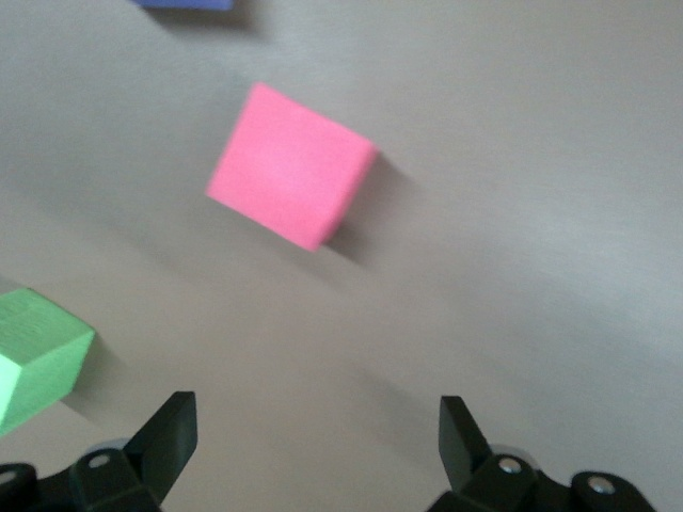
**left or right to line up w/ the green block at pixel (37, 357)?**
Left.

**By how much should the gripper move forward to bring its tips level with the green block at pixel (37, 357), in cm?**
Approximately 8.8 centimetres.

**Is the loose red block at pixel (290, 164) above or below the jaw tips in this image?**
Above.

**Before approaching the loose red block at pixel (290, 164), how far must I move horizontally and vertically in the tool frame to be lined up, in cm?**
1.5 centimetres left; 10.4 centimetres up.

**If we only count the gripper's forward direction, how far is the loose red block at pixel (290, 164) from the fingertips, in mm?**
Approximately 39 millimetres.

